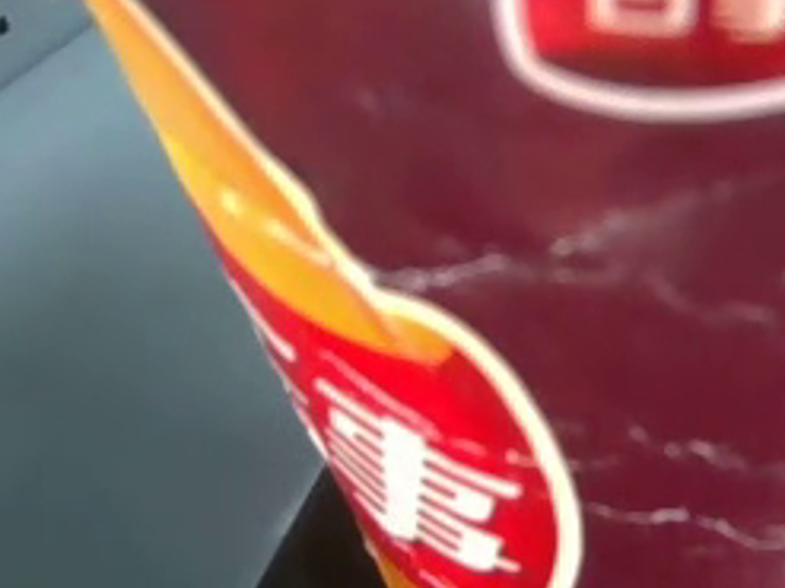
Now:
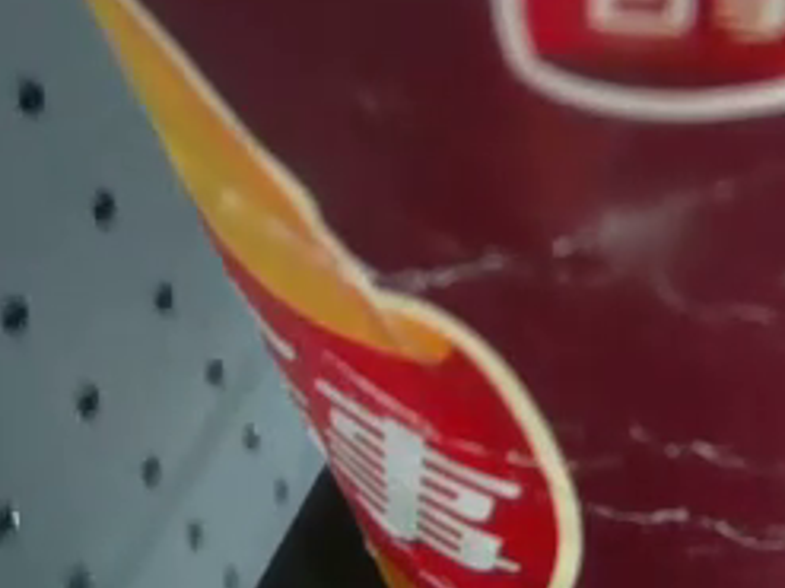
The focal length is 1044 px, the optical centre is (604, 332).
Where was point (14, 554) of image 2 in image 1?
out of view
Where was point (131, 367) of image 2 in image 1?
out of view
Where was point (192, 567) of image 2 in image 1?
out of view
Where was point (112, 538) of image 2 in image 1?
out of view
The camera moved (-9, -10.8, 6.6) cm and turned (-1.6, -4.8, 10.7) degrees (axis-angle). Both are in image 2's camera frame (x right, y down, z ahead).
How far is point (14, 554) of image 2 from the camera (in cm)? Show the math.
In image 1: out of view, so can't triangulate
Depth: about 17.5 cm
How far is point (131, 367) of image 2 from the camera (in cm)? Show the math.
In image 1: out of view, so can't triangulate
Depth: about 19.3 cm
